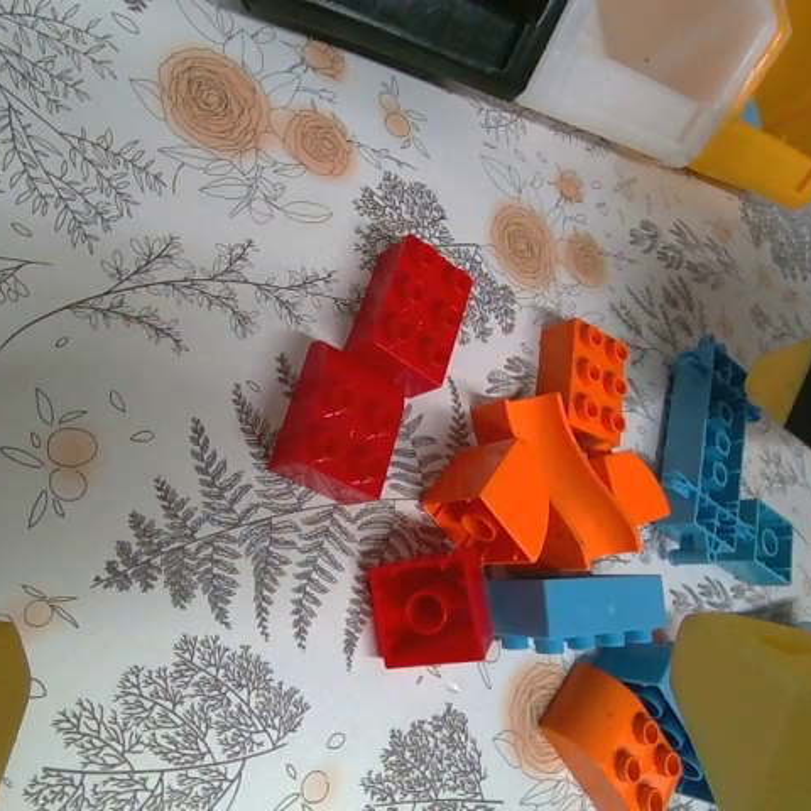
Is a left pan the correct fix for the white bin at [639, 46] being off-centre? no
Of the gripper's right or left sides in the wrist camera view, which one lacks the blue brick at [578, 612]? left
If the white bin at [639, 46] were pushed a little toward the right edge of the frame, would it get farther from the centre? yes
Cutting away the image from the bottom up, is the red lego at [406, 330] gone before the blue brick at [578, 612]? no
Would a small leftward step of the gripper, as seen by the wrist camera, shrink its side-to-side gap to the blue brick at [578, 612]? no
